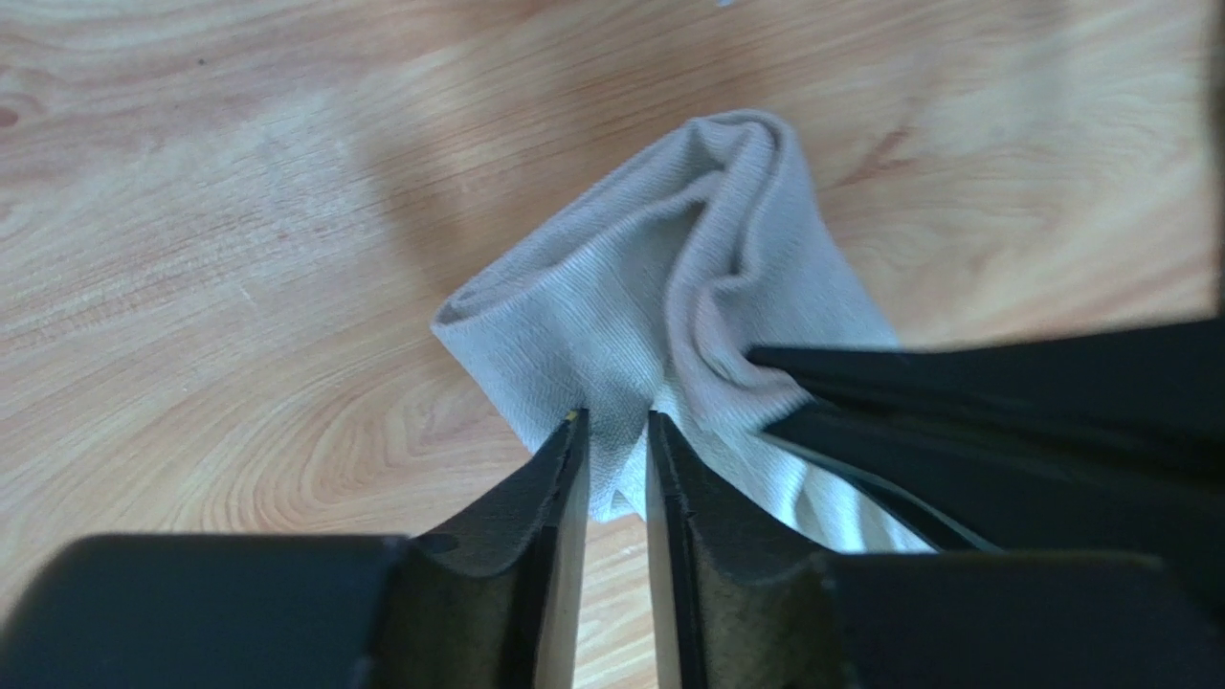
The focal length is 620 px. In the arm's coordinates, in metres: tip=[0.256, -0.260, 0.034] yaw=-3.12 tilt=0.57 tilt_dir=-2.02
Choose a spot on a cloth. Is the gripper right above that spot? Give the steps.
Cloth: pixel (686, 269)
Going straight down, the gripper lands at: (618, 429)
Error right in the picture ≈ 0.010 m
Error up in the picture ≈ 0.043 m
Picture right, in the arm's axes = (cos(yaw), sin(yaw)) = (cos(-3.12), sin(-3.12)) = (-1.000, -0.022)
Picture up, in the arm's axes = (-sin(yaw), cos(yaw)) = (0.022, -1.000)
Move = error right × picture right + error up × picture up = 0.010 × (-1.000, -0.022) + 0.043 × (0.022, -1.000) = (-0.009, -0.043) m
Target = tip + move = (0.256, -0.260) + (-0.009, -0.043) = (0.247, -0.303) m
Length of the move = √((-0.009)² + (-0.043)²) = 0.044 m
Lined up (within 0.02 m)? 0.044 ≥ 0.02, so no
